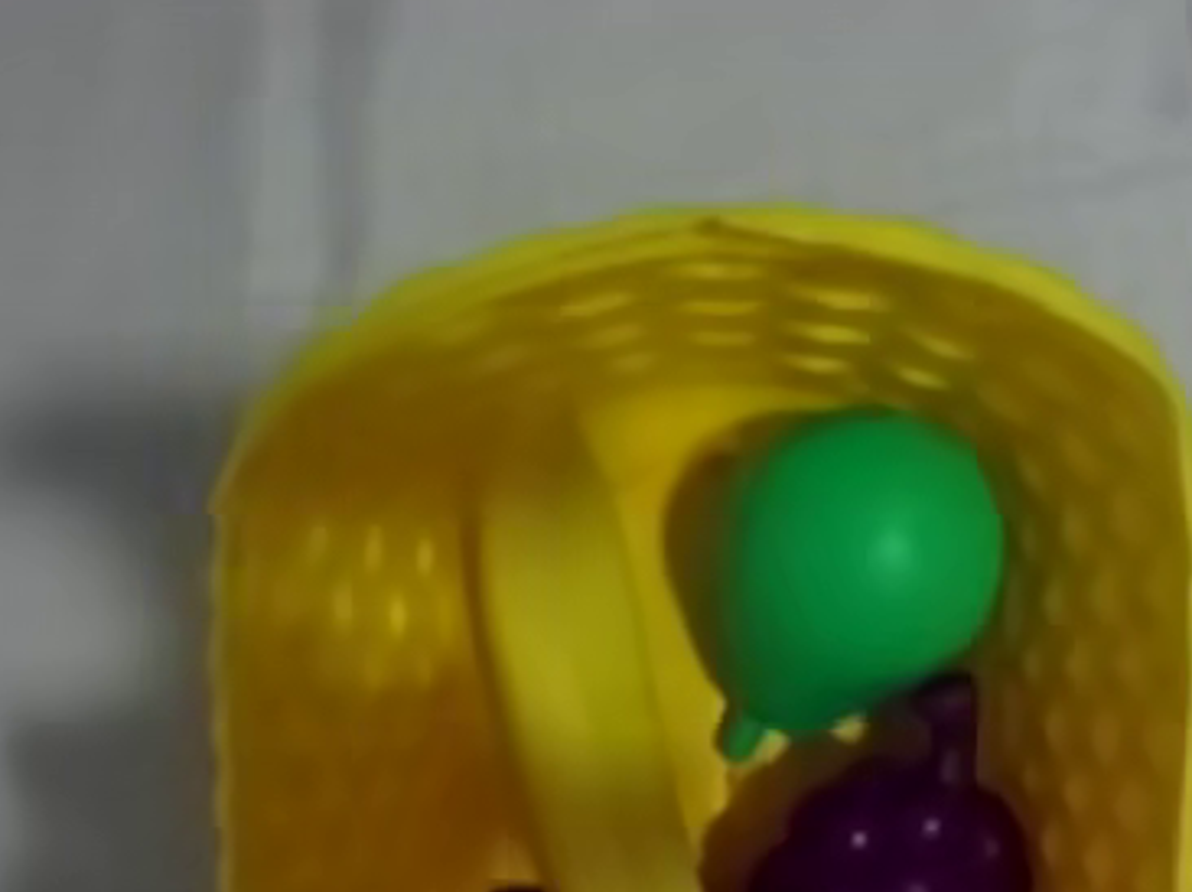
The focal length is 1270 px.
**the green pear, width**
7.0 centimetres

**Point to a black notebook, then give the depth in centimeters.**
Not in the image

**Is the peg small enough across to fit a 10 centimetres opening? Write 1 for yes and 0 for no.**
Not found

**Tell me how far into the scene the yellow basket near (x=304, y=704) sits, measured from the camera.**
25.6 centimetres

